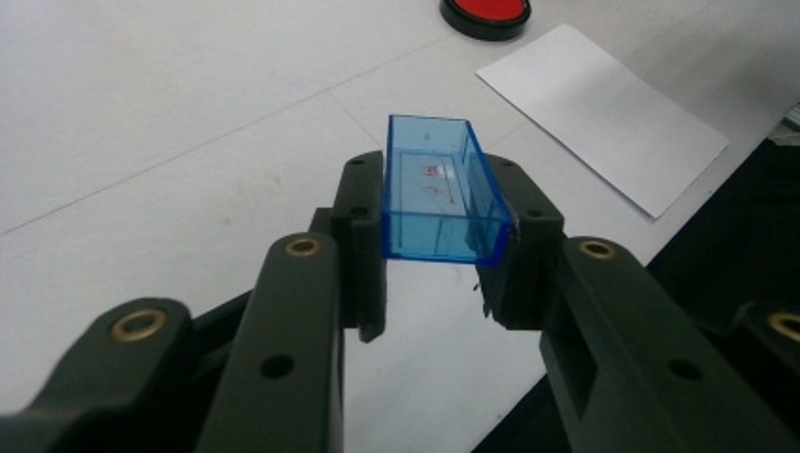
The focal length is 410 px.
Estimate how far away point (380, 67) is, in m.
0.272
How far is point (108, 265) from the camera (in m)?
0.182
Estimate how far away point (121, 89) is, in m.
0.234
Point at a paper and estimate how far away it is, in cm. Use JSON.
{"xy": [648, 146], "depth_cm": 26.5}
